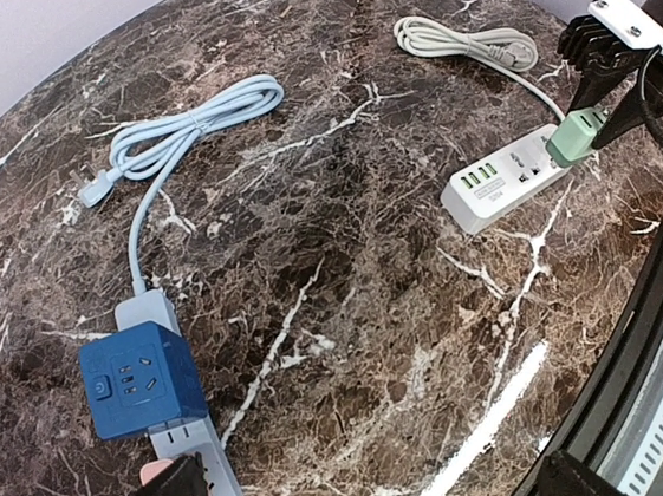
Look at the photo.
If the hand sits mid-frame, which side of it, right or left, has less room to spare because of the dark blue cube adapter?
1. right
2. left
2
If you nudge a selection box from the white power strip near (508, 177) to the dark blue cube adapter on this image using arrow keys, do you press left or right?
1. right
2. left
2
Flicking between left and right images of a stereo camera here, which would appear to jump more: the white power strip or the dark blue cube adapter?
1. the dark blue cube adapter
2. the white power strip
1
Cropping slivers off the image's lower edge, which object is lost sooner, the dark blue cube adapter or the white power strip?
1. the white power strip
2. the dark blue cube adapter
2
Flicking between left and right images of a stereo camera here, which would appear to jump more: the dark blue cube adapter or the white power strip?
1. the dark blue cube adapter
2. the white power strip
1
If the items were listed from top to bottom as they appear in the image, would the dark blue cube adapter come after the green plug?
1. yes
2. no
1
